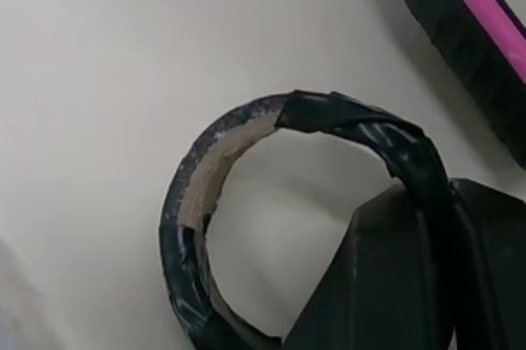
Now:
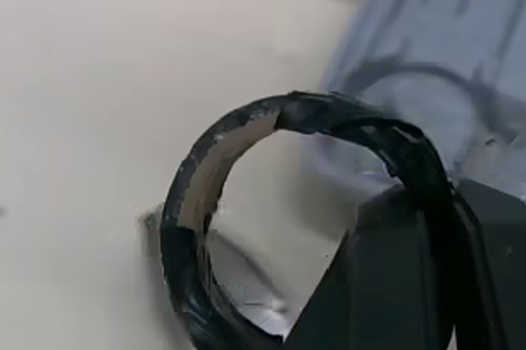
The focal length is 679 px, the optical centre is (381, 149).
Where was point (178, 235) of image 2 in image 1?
on the gripper
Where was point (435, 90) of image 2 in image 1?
out of view
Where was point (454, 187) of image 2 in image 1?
on the gripper
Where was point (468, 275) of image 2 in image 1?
on the gripper
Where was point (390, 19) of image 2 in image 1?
out of view
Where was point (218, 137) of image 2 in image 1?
on the gripper
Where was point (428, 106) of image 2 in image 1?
out of view
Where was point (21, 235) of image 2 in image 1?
out of view
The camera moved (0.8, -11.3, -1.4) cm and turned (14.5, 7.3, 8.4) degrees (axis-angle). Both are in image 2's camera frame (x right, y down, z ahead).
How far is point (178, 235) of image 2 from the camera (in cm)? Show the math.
In image 1: it moves with the camera, so can't triangulate
Depth by eye ~ 8.8 cm
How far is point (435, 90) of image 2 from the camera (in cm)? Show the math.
In image 1: out of view, so can't triangulate
Depth by eye ~ 18.8 cm
